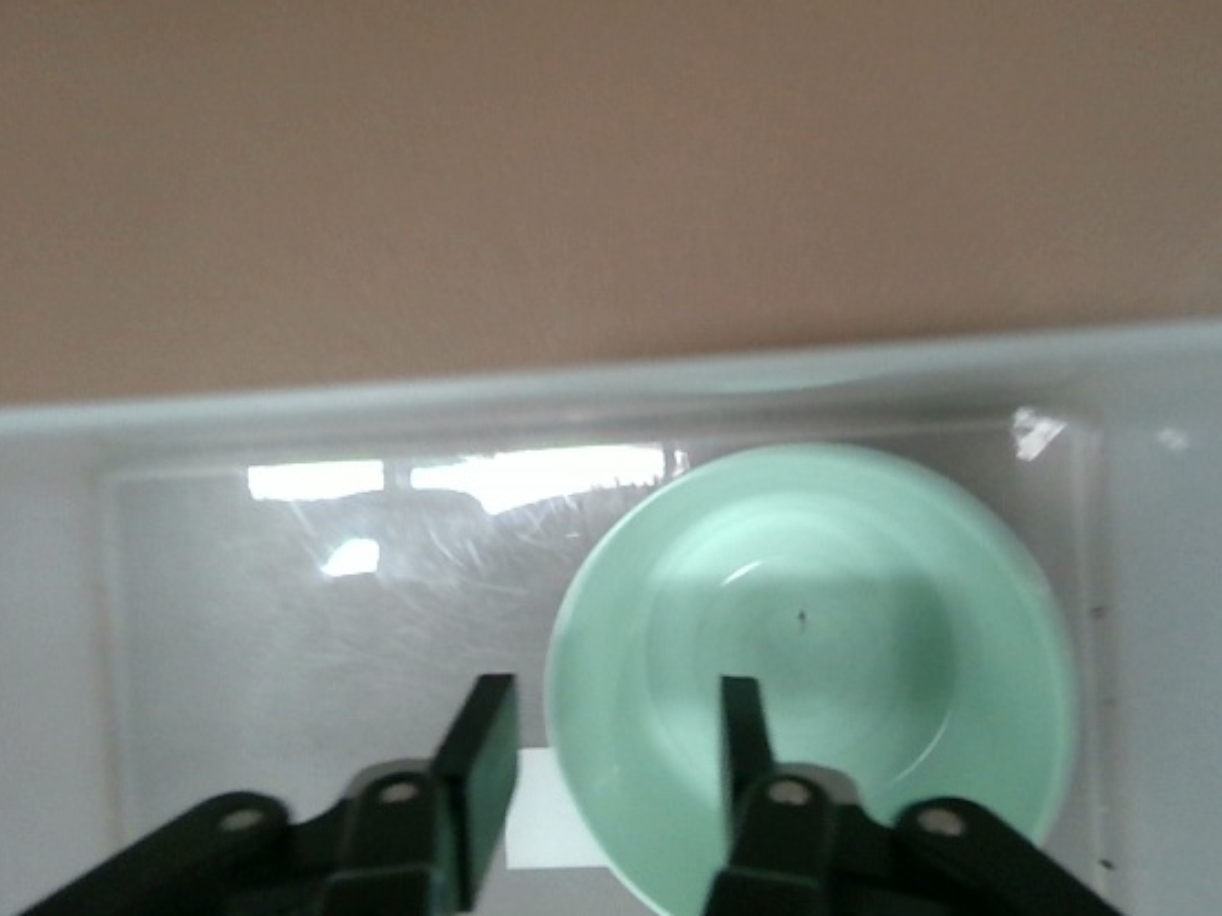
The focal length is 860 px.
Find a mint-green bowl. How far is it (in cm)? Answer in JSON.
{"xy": [830, 573], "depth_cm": 24.3}
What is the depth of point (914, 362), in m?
0.181
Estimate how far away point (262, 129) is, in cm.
25.8
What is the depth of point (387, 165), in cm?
25.5
